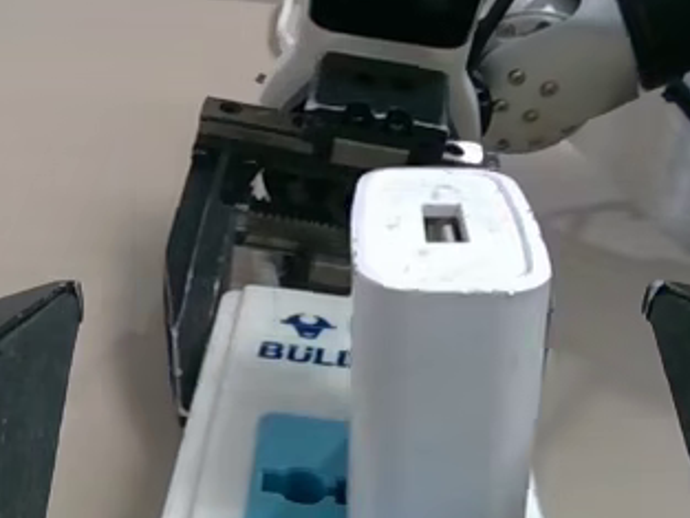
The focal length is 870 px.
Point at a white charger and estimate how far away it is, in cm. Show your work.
Position in the image: (446, 373)
Opposite edges: (352, 378), (541, 379)
Span in the image = sqrt((541 - 352)^2 + (379 - 378)^2) = 189 px
True span ≈ 2.5 cm
Distance from the camera = focal length * true span / span in the image = 870 * 2.5 / 189 = 11.5 cm
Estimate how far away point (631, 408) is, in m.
0.249
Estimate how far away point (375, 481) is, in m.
0.117
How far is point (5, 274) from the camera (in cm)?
28.3
